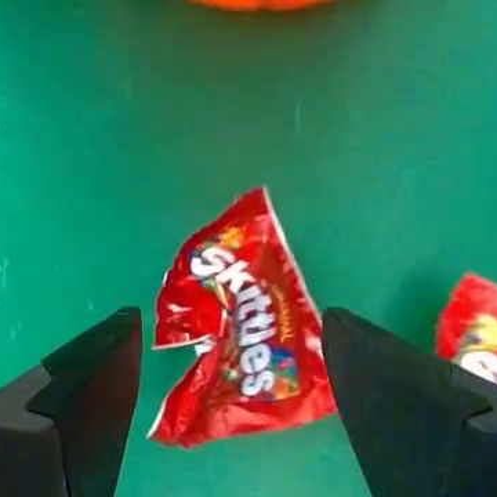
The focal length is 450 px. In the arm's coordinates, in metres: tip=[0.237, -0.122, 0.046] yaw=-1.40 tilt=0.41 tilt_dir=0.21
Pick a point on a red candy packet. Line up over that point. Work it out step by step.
Red candy packet: at (496, 336)
Going straight down, the gripper lands at: (233, 322)
Gap right in the image ≈ 0.084 m
Gap up in the image ≈ -0.005 m
Image right, in the arm's axes = (cos(yaw), sin(yaw)) = (cos(-1.40), sin(-1.40)) = (0.170, -0.985)
Image up, in the arm's axes = (-sin(yaw), cos(yaw)) = (0.985, 0.170)
Move = gap right · image right + gap up · image up = 0.084 · (0.170, -0.985) + (-0.005) · (0.985, 0.170) = (0.009, -0.084) m
New position = tip + move = (0.237, -0.122) + (0.009, -0.084) = (0.246, -0.206) m
Length of the move = √(0.009² + (-0.084)²) = 0.084 m
Lined up to begin with (within 0.02 m)? 0.084 ≥ 0.02, so no
